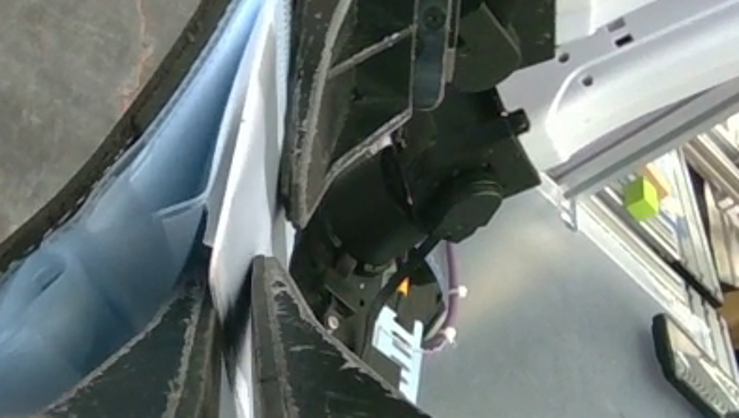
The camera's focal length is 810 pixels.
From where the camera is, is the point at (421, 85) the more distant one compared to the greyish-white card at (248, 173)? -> Yes
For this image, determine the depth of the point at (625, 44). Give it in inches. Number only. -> 16.6
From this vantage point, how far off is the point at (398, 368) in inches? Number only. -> 20.5
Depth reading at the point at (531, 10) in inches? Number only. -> 13.5
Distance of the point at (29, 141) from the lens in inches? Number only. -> 15.4
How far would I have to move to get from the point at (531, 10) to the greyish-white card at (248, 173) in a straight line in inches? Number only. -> 9.2
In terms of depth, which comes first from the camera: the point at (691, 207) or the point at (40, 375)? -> point at (40, 375)
